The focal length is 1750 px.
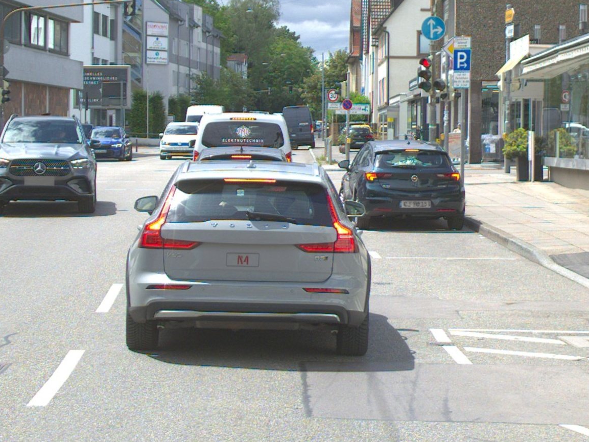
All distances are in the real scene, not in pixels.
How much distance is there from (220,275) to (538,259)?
11.5m

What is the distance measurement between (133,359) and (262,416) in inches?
113

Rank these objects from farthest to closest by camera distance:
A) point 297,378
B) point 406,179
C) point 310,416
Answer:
point 406,179 → point 297,378 → point 310,416

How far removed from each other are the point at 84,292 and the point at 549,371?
6739 millimetres

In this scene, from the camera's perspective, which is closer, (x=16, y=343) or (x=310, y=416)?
(x=310, y=416)

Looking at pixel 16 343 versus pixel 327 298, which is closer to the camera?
pixel 327 298

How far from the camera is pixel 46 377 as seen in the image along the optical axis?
1202cm

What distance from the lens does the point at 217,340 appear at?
47.1ft

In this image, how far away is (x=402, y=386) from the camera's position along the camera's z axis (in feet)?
40.4

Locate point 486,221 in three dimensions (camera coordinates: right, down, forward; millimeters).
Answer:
(3248, -1, 29687)

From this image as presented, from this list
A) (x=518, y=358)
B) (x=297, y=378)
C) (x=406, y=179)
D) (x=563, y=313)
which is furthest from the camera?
(x=406, y=179)

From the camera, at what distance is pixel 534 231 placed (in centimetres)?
2657

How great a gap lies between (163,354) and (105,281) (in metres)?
6.28

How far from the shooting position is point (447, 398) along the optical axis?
37.1ft

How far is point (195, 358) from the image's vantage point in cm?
1320

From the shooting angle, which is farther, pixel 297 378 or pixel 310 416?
pixel 297 378

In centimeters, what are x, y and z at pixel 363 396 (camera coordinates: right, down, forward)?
(45, 114, 1141)

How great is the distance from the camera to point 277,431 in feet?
32.3

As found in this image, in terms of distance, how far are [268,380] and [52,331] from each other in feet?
10.9

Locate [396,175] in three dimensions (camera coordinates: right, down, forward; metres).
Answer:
(1.65, -0.74, 28.40)

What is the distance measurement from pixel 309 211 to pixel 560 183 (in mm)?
26719

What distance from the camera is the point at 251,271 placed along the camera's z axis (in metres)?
12.6

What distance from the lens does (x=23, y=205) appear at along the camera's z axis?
33.1 metres
